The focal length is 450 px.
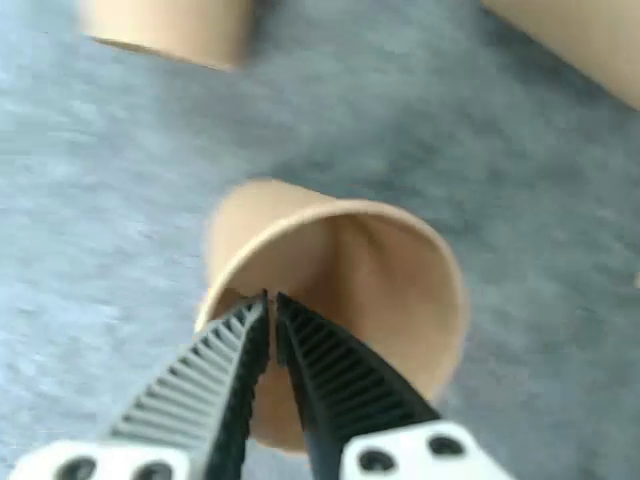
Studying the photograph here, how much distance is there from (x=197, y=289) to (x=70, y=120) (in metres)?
0.09

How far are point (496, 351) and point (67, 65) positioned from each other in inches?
9.55

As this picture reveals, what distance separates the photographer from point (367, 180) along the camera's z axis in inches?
8.48

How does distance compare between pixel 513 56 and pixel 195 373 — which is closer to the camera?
pixel 195 373

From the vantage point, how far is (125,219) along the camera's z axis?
20.7 cm

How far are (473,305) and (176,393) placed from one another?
0.572ft

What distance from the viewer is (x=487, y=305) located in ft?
0.75

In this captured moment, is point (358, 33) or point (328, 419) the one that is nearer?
point (328, 419)

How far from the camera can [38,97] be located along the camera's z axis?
0.639 feet

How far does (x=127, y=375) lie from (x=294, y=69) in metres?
0.17

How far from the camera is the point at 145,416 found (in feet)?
0.28

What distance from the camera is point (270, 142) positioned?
213 millimetres

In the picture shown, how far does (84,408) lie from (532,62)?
0.886ft

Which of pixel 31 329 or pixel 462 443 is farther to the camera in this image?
pixel 31 329

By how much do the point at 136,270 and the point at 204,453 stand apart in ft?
0.49

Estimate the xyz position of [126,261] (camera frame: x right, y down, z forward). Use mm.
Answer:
(-86, 11, 211)

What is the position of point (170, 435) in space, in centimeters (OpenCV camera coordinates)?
(-2.6, 3.6, 8.2)

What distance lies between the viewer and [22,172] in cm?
20.2

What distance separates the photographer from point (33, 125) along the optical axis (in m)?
0.20

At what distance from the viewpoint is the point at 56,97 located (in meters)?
0.20

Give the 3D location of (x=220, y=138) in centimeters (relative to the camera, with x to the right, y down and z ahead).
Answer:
(-4.1, -4.5, 20.5)
